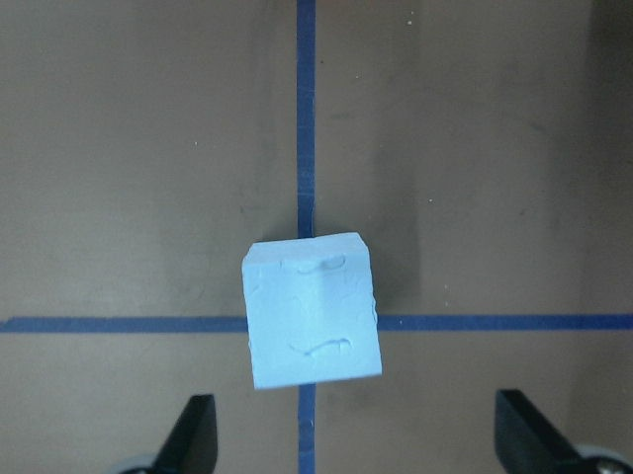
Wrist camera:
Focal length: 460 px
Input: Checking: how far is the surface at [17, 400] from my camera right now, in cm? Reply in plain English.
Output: The range from the camera to the surface at [17, 400] is 28.0 cm.
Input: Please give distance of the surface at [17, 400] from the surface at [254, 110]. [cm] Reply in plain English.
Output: distance from the surface at [17, 400] to the surface at [254, 110] is roughly 22.8 cm
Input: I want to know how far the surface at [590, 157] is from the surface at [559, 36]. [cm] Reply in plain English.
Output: The actual distance between the surface at [590, 157] and the surface at [559, 36] is close to 7.0 cm.
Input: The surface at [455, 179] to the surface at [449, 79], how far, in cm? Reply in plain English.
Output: The surface at [455, 179] and the surface at [449, 79] sit about 5.5 cm from each other.
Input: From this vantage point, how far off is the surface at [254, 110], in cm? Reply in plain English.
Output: Judging by eye, the surface at [254, 110] is 25.3 cm from the camera.
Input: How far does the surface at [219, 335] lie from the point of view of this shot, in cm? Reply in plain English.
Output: The estimated depth of the surface at [219, 335] from the camera is 27.5 cm.
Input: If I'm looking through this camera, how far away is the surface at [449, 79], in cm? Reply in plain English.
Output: In camera coordinates, the surface at [449, 79] has a depth of 25.2 cm.
